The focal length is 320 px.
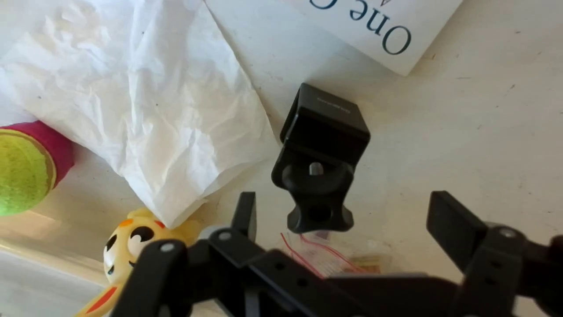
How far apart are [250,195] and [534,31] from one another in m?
0.22

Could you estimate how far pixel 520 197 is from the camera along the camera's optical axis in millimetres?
280

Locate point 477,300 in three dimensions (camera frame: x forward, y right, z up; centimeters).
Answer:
(7.5, 4.5, -3.3)

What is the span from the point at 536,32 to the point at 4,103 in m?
0.41

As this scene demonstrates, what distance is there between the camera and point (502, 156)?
26.4 centimetres

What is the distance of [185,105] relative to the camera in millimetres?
244

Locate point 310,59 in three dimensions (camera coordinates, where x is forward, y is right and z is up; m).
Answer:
(0.239, 0.020, 0.075)

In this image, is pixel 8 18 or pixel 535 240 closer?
pixel 8 18

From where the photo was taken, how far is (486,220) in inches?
11.56

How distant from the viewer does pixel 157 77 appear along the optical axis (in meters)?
0.24

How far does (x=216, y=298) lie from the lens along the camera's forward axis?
11.6cm

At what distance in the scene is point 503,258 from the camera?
0.309ft

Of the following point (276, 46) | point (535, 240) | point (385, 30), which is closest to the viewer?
point (385, 30)

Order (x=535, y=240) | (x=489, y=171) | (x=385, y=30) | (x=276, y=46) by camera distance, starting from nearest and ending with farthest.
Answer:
1. (x=385, y=30)
2. (x=276, y=46)
3. (x=489, y=171)
4. (x=535, y=240)

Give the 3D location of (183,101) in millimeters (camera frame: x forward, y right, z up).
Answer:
(246, -76, 46)

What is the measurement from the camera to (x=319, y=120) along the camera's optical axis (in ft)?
0.62

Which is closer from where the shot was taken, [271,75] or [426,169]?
[271,75]

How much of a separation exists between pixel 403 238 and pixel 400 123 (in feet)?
0.40

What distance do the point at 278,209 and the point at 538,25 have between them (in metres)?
0.24

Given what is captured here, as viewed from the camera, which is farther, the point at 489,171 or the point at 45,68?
the point at 489,171

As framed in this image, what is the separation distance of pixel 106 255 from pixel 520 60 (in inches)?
12.67

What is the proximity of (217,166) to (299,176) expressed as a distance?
0.07 meters

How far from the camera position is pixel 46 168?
244mm
